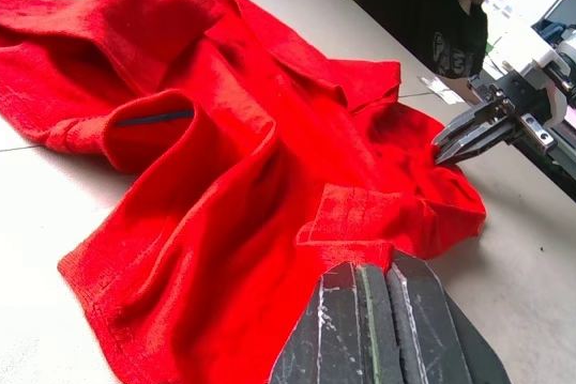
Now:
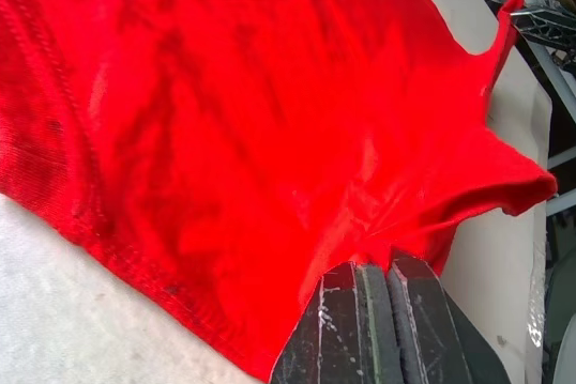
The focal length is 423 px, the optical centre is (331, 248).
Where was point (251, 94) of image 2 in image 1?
hidden
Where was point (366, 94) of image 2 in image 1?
hidden
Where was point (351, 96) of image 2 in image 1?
hidden
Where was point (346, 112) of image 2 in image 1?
hidden
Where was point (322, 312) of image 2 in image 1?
on the gripper
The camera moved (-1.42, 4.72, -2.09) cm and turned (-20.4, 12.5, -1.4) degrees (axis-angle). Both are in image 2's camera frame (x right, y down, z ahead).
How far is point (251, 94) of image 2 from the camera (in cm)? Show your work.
Same point in image 1: hidden, so can't triangulate
Estimated depth ≈ 17.1 cm
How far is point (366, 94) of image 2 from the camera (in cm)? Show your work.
Same point in image 1: hidden, so can't triangulate
Estimated depth ≈ 22.5 cm
